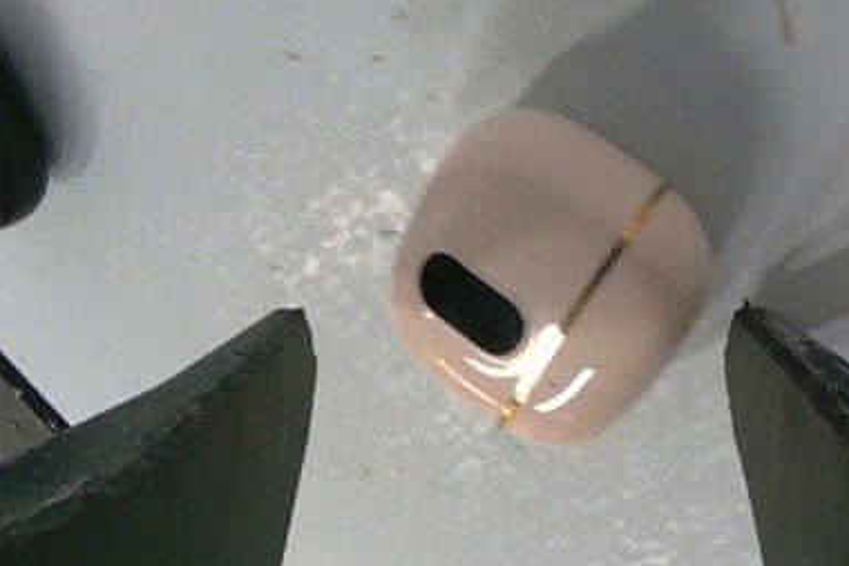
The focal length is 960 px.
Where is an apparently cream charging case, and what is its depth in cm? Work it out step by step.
Pixel: (552, 269)
Edges: (423, 196), (668, 360)
Apparent size = sqrt((668 - 423)^2 + (360 - 196)^2) = 295 px
Real size ≈ 4.2 cm
Distance from the camera = focal length * real size / apparent size = 960 * 4.2 / 295 = 13.7 cm
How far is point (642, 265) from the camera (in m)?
0.13
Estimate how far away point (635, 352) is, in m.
0.13
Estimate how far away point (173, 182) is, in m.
0.20
